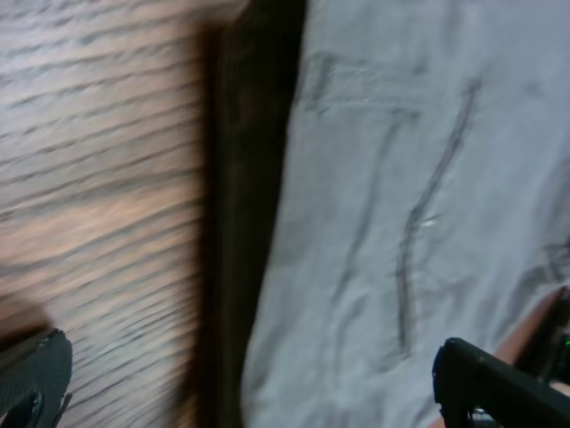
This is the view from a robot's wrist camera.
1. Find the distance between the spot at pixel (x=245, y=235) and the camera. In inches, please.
Its depth is about 4.8in.
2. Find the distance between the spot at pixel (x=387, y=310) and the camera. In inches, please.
Its depth is about 6.9in.
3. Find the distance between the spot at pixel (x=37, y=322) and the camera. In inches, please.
Its depth is about 3.6in.
